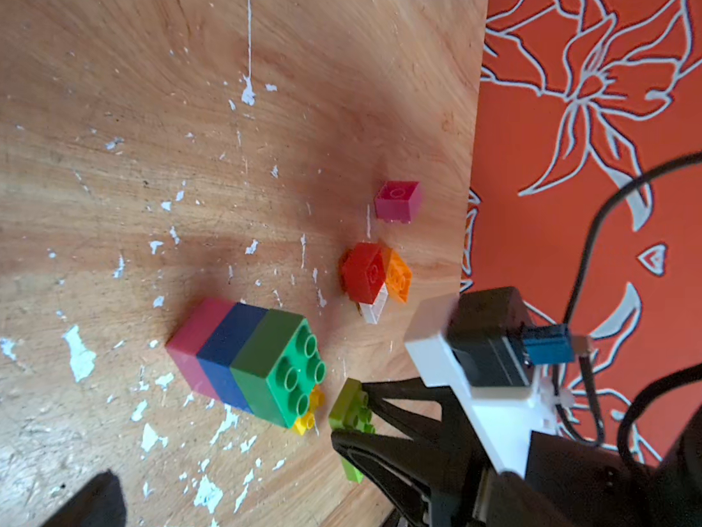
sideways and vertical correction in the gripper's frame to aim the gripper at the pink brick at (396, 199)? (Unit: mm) Right: 79 mm, down: 41 mm.
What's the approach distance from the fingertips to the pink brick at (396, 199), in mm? 282 mm.
